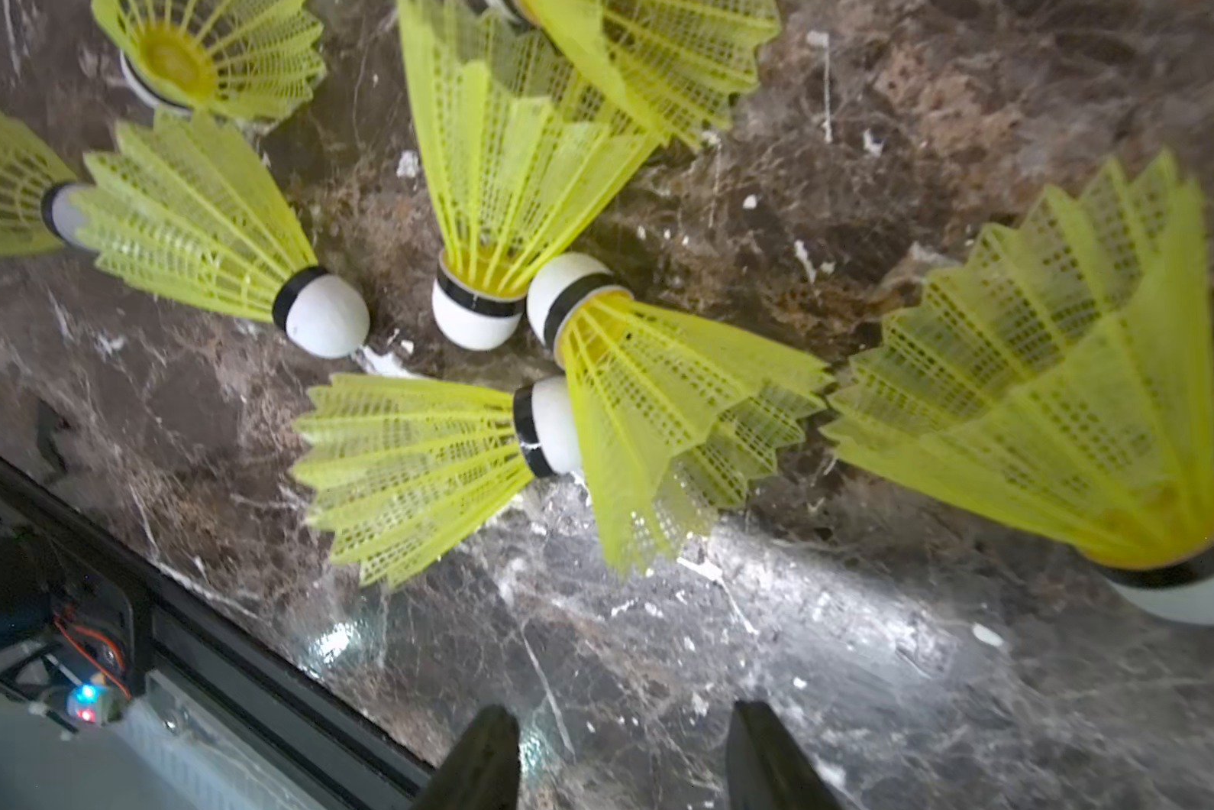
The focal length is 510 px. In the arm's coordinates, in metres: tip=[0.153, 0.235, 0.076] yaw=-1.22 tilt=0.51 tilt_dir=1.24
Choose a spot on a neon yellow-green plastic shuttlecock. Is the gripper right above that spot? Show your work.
Neon yellow-green plastic shuttlecock: pixel (216, 43)
Spot straight below the gripper: (715, 582)
Gap right in the picture ≈ -0.191 m
Gap up in the picture ≈ 0.170 m
Picture right, in the arm's axes = (cos(yaw), sin(yaw)) = (cos(-1.22), sin(-1.22)) = (0.344, -0.939)
Picture up, in the arm's axes = (-sin(yaw), cos(yaw)) = (0.939, 0.344)
Move = gap right × picture right + gap up × picture up = -0.191 × (0.344, -0.939) + 0.170 × (0.939, 0.344) = (0.094, 0.238) m
New position = tip + move = (0.153, 0.235) + (0.094, 0.238) = (0.247, 0.473) m
Distance to move = √(0.094² + 0.238²) = 0.256 m
Lined up (within 0.02 m)? 0.256 ≥ 0.02, so no
